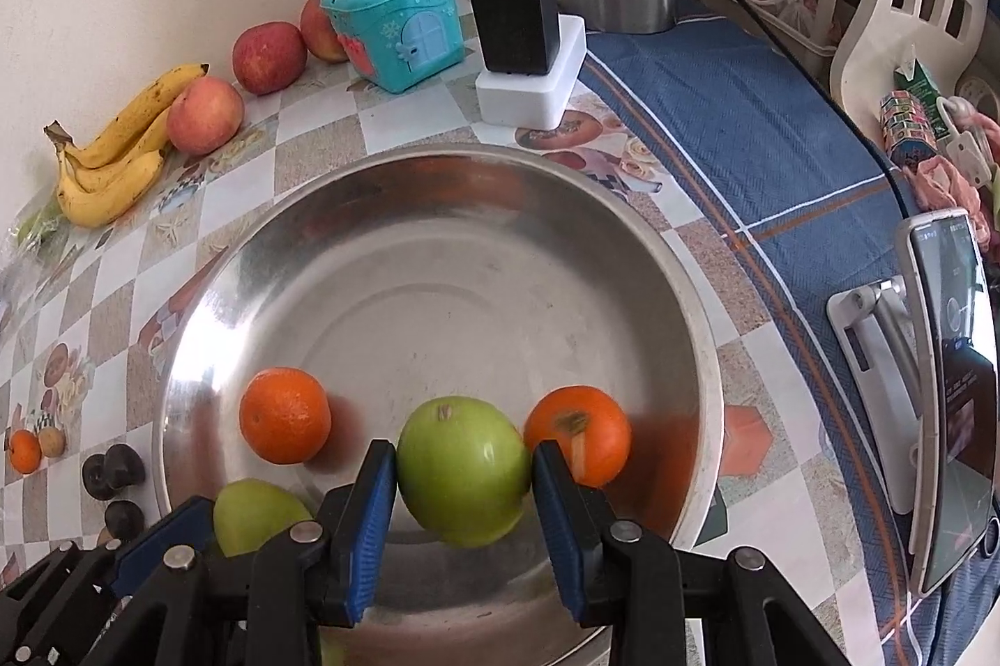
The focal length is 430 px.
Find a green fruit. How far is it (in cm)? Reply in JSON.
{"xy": [463, 465], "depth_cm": 10.4}
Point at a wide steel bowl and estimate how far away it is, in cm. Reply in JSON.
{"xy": [420, 274], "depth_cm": 20.0}
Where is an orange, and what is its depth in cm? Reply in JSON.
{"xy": [285, 409], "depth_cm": 14.9}
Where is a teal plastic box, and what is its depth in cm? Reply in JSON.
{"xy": [397, 25], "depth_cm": 22.1}
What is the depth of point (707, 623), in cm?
6.2
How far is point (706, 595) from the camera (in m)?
0.06
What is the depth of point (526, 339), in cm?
17.7
